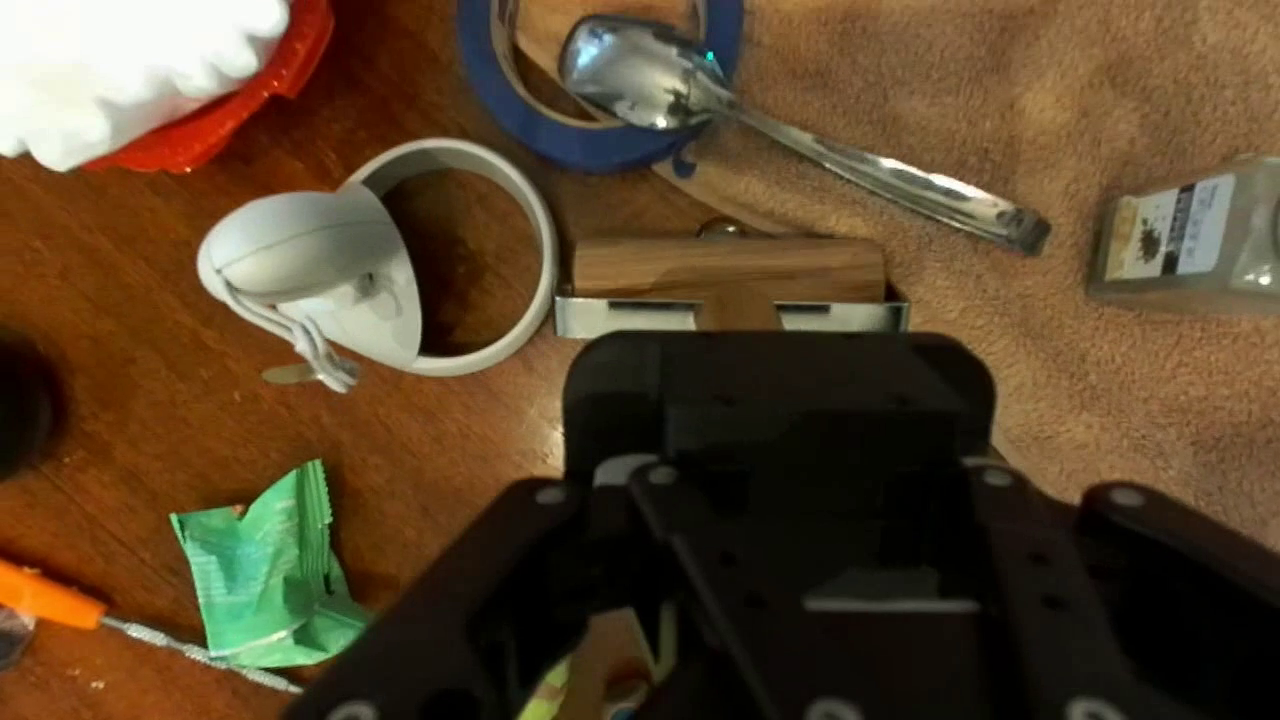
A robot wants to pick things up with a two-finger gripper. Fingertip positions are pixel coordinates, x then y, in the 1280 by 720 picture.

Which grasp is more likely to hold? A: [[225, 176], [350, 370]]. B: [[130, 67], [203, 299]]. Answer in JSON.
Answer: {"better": "A", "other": "misses"}

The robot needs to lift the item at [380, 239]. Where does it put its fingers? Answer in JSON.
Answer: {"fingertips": [[182, 298], [419, 246]]}

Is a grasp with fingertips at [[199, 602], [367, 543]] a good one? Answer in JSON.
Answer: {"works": true}

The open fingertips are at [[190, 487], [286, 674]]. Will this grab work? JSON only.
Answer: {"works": true}

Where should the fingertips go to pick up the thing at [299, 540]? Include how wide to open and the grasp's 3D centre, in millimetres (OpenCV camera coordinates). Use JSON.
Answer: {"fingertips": [[194, 615], [381, 533]], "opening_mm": 88, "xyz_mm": [-148, 88, 304]}

